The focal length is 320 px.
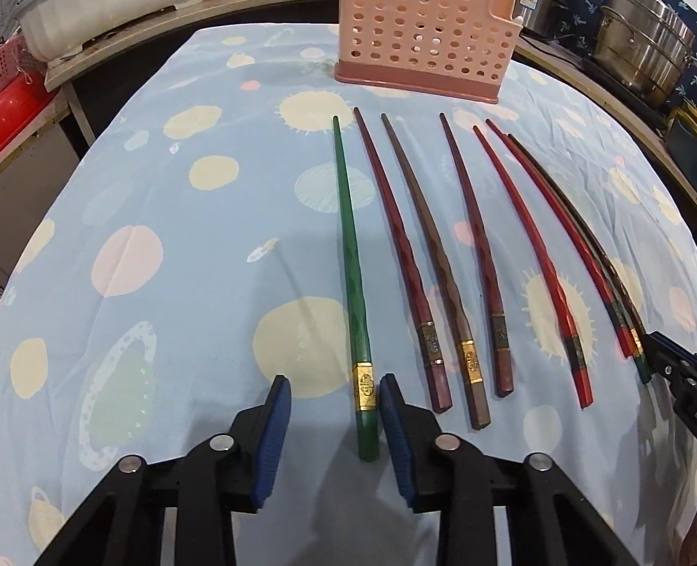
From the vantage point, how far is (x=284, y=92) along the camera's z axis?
25.3 cm

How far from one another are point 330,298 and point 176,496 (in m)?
0.108

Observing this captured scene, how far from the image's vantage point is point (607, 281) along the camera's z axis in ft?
0.563

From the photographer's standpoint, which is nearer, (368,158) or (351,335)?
(351,335)

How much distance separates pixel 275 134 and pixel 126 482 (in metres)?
0.230

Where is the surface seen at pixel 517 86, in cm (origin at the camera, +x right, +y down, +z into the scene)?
(23.3, -27.1, 32.8)

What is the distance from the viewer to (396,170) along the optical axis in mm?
204

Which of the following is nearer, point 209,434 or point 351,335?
point 209,434

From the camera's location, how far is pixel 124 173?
0.186 meters

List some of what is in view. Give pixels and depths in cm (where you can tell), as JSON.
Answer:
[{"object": "pink perforated holder", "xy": [427, 33]}, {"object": "green chopstick", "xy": [350, 275], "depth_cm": 15.6}, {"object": "blue patterned tablecloth", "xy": [152, 213], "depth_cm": 16.6}]

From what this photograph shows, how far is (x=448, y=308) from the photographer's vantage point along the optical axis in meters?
0.151

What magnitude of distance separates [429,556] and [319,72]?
0.395m

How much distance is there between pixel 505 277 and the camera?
165 millimetres

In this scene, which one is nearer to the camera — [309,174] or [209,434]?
[209,434]

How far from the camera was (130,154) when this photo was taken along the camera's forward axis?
198mm

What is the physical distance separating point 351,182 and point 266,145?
0.071 metres

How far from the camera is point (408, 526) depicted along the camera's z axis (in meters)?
0.097

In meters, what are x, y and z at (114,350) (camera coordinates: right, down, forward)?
(-0.112, 0.031, 0.119)
